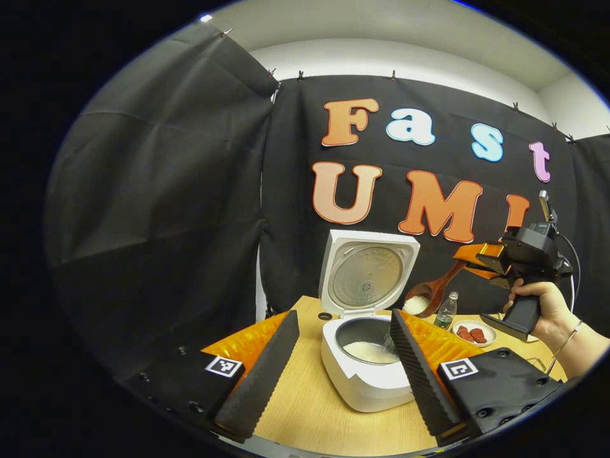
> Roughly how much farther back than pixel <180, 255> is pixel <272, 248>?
0.421m
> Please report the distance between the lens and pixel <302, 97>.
0.895m
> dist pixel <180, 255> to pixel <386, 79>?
1.318m
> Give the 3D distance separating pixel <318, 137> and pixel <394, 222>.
0.583m
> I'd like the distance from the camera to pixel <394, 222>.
0.802m
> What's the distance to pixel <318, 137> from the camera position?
0.892m
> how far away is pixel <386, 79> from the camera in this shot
0.736m
